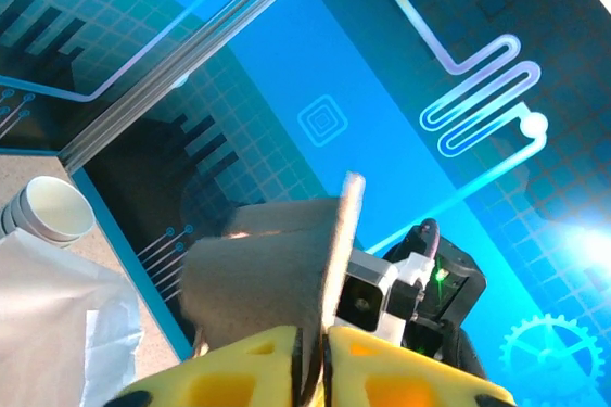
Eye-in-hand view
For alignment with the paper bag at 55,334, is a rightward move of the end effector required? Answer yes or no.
no
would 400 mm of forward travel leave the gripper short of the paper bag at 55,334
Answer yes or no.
no
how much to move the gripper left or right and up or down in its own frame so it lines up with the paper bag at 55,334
left by 257 mm; down by 249 mm
